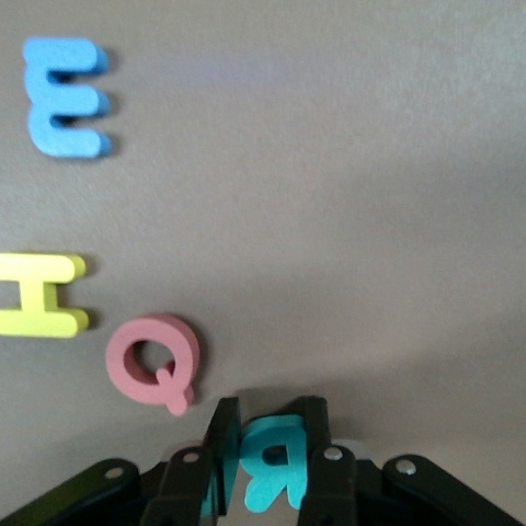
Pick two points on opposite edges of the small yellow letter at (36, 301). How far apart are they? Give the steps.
True size ≈ 2.9 cm
Opposite edges: (36, 254), (36, 335)
Apparent size = 335 − 254 = 81 px
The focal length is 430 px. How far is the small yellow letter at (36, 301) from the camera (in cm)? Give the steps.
Distance = focal length × true size ÷ apparent size = 430 × 2.9 ÷ 81 = 15.4 cm
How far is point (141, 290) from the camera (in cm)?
15.4
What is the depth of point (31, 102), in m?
0.144
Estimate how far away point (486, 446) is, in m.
0.161
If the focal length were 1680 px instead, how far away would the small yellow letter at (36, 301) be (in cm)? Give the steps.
Distance = focal length × true size ÷ apparent size = 1680 × 2.9 ÷ 81 = 60.1 cm
